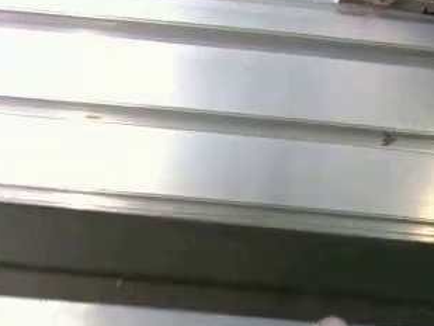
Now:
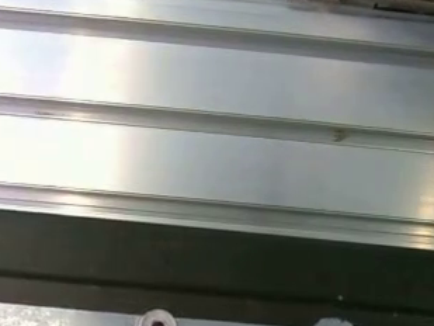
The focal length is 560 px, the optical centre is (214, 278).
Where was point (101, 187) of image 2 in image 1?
[148, 190]
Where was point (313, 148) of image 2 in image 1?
[363, 152]
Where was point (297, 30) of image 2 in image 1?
[346, 34]
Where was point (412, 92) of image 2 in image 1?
out of view
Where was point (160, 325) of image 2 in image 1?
out of view
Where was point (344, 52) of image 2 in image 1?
[394, 57]
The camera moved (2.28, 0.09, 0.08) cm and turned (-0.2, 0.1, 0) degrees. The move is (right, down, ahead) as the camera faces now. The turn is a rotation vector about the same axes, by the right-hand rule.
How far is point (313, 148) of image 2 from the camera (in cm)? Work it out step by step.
In image 1: (363, 152)
Lens distortion: small
Without the rotation = (363, 152) rotated by (0.2, -0.1, 0) degrees = (362, 150)
Disparity in x = 362 − 313 = 49 px
Pixels from centre = 362 − 214 = 148 px
Depth = (focal length × move right − pixels from centre × move ahead) ÷ disparity = (560 × 2.28 − 148 × 0.08) ÷ 49 = (1276.8 − 11.84) ÷ 49 = 1264.96 ÷ 49 = 25.8 cm
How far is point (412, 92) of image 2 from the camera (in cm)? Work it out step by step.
In image 1: out of view, so can't triangulate
Depth by eye ≈ 25.4 cm
